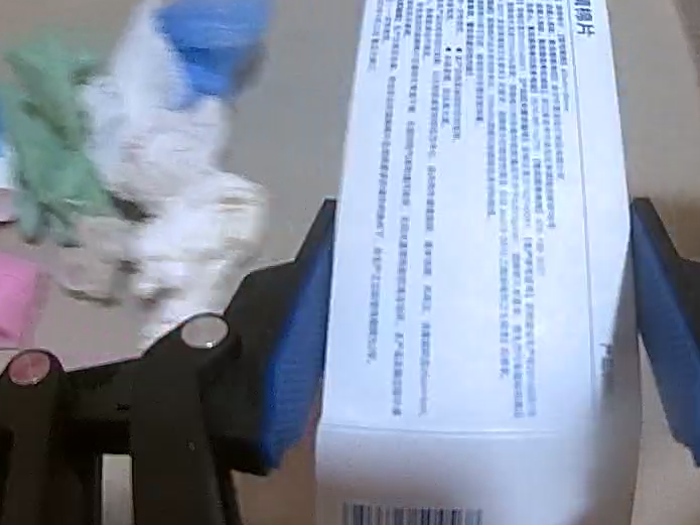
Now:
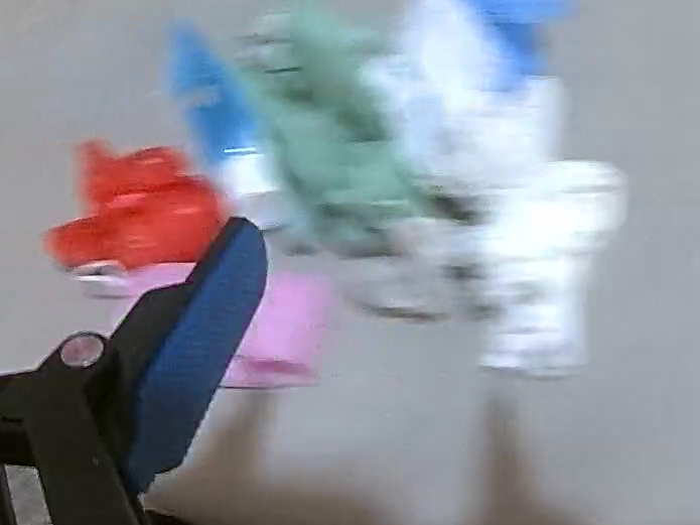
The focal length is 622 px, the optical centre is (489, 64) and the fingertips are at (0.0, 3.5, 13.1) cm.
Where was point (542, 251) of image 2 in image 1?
[181, 252]
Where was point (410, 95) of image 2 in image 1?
[109, 111]
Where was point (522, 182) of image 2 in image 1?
[181, 191]
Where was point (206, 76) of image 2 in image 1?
out of view
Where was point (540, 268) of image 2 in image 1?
[179, 267]
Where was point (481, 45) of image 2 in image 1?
[167, 68]
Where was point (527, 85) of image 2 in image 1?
[200, 104]
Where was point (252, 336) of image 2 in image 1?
out of view
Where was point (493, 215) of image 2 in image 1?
[155, 218]
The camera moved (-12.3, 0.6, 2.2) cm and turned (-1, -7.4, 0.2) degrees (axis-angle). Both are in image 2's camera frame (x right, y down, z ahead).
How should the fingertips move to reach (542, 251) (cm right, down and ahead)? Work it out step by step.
In image 1: (181, 252)
Lens distortion: too large to triangulate
Depth by eye ≈ 23.1 cm
Right of the camera ≈ 2.0 cm
Down from the camera ≈ 7.2 cm
From the fingertips = (right, down, depth) - fingertips = (2.0, 7.2, 23.1) - (0.0, 3.5, 13.1) = (2.0, 3.7, 10.0) cm
Would the fingertips close on that exact spot? no
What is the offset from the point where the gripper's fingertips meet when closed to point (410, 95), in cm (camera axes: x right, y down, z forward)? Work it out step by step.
In image 1: (109, 111)
Lens distortion: too large to triangulate
Depth by eye ≈ 27.3 cm
Right of the camera = (x - centre x) * depth / focal length = (410 - 489) * 27.3 / 622 = -3.5 cm
Down from the camera = (y - centre y) * depth / focal length = (95 - 64) * 27.3 / 622 = 1.4 cm
From the fingertips = (right, down, depth) - fingertips = (-3.5, 1.4, 27.3) - (0.0, 3.5, 13.1) = (-3.5, -2.1, 14.2) cm
Would the fingertips close on that exact spot? no
